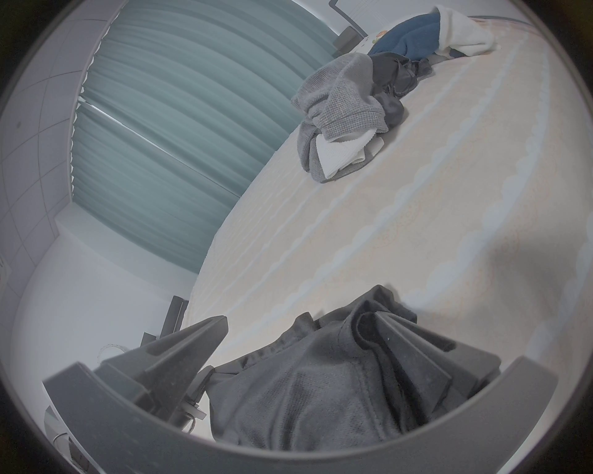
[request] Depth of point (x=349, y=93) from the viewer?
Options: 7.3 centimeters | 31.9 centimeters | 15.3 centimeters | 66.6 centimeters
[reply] 15.3 centimeters
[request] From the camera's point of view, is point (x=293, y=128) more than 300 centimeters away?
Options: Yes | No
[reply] No
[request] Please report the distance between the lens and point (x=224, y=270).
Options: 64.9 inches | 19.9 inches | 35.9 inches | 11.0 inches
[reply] 19.9 inches
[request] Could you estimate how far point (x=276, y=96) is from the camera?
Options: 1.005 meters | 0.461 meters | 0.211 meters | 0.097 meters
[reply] 1.005 meters
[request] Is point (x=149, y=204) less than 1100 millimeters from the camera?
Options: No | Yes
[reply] No
